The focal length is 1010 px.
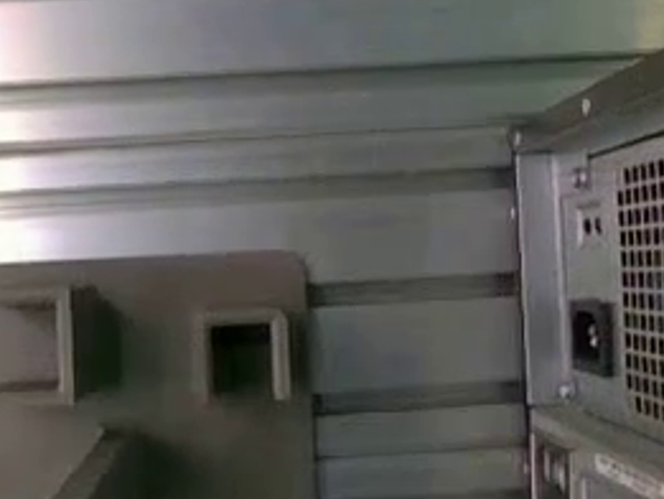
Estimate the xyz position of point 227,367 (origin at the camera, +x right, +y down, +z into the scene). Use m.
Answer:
(-0.037, 0.042, 0.354)

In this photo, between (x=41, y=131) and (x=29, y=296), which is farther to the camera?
(x=41, y=131)

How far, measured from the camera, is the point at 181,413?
0.360 metres

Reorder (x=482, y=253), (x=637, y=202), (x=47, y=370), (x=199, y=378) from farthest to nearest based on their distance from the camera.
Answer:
(x=482, y=253), (x=47, y=370), (x=199, y=378), (x=637, y=202)

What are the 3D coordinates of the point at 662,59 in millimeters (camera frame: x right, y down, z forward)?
(78, -45, 241)

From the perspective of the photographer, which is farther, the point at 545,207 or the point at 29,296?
the point at 545,207

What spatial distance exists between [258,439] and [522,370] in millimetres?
101

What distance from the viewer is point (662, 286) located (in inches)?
11.14

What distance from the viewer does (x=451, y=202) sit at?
1.239 feet

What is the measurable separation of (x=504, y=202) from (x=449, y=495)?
0.362 ft

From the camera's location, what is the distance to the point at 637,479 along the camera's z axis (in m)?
0.267

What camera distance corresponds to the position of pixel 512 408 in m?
0.378

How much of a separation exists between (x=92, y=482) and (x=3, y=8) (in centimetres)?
19.0

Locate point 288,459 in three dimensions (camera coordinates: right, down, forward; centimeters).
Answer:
(-1.6, 7.6, 36.4)

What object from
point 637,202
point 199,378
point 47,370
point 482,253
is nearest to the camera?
point 637,202

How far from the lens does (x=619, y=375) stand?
0.320 meters

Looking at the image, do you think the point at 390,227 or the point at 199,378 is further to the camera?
the point at 390,227

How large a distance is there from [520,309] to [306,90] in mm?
113

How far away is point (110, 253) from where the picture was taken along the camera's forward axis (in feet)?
1.195

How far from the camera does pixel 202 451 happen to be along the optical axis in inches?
14.19

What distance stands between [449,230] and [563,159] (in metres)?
0.049

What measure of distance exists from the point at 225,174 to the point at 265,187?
16 millimetres

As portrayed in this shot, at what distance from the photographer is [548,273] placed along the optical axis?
0.368 meters
